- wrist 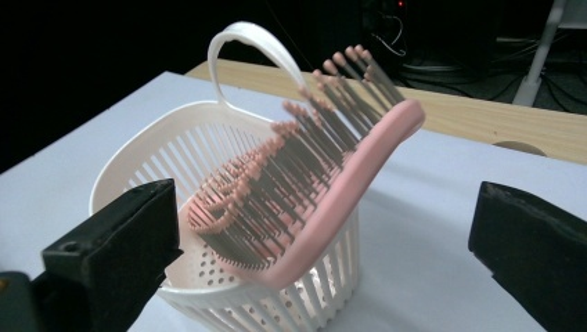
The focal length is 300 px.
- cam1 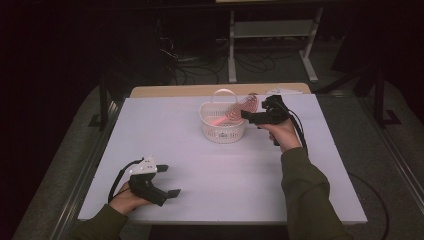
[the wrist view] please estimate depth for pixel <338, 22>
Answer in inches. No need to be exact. 47 inches
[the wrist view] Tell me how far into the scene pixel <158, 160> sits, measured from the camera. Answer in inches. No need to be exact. 9 inches
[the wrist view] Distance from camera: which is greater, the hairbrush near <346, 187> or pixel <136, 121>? Pixel <136, 121>
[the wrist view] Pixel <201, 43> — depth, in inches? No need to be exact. 45 inches
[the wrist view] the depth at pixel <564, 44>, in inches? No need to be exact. 52 inches
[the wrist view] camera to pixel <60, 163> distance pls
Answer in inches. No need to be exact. 16 inches
